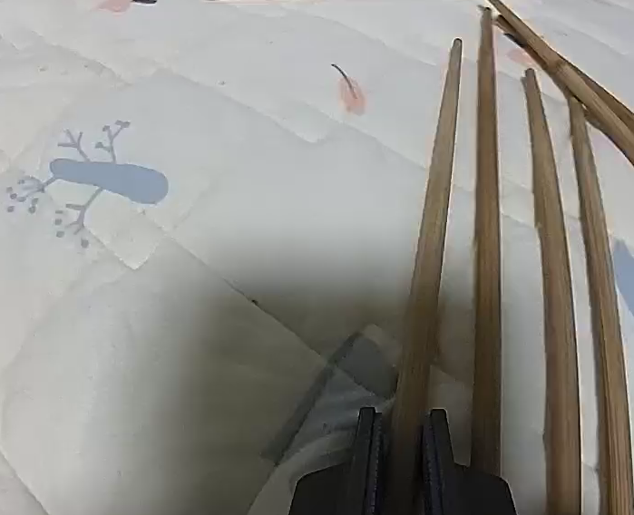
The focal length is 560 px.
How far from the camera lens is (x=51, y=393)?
0.422ft

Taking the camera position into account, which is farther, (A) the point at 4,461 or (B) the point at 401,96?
(B) the point at 401,96

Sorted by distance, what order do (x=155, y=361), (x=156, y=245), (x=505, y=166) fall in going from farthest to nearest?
(x=505, y=166)
(x=156, y=245)
(x=155, y=361)

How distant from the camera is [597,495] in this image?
0.369 ft

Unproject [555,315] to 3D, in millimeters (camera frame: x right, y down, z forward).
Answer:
(65, 16, 143)

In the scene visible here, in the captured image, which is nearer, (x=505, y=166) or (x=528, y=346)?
(x=528, y=346)

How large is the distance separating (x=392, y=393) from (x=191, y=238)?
0.240ft

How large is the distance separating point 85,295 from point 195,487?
6.4 cm

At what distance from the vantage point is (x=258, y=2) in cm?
25.9

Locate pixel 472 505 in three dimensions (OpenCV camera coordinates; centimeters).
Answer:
(2.4, 4.0, 8.1)

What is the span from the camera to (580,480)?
114 mm

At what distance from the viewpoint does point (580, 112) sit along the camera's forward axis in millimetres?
202

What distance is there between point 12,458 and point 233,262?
0.081m

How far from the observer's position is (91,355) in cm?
13.6

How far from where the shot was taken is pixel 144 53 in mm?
226

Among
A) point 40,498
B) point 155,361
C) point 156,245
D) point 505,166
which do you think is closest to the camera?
point 40,498

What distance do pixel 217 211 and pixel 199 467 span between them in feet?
0.256

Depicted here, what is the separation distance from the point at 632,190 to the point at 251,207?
0.133m

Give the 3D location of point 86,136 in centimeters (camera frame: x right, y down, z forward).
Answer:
(-8.5, -4.4, 19.0)

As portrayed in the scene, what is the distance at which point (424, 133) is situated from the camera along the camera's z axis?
0.636 ft

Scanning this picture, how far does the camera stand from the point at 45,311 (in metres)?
0.144

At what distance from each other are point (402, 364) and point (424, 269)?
0.030 meters

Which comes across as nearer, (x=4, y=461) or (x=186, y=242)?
(x=4, y=461)
